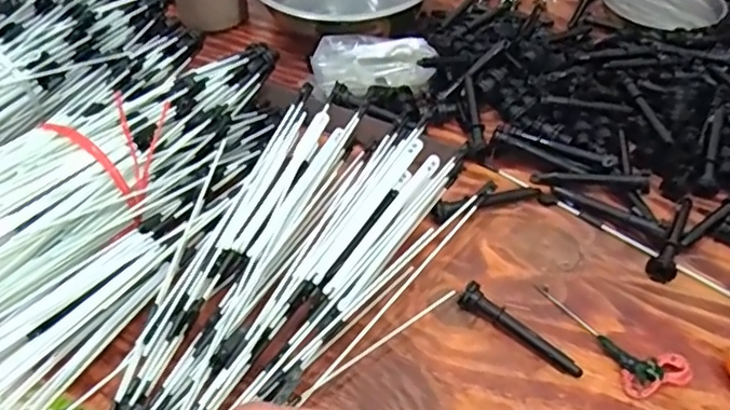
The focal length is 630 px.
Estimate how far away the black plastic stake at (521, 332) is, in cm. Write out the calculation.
Edge pixels: (465, 286), (578, 377)
Actual size: about 9.9 cm
Apparent size = sqrt((578 - 465)^2 + (377 - 286)^2) = 145 px
Depth = focal length * actual size / apparent size = 630 * 9.9 / 145 = 43.0 cm
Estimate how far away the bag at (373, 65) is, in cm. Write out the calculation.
Edge pixels: (310, 57), (436, 55)
Actual size: about 12.5 cm
Apparent size = sqrt((436 - 310)^2 + (57 - 55)^2) = 126 px
Depth = focal length * actual size / apparent size = 630 * 12.5 / 126 = 62.5 cm
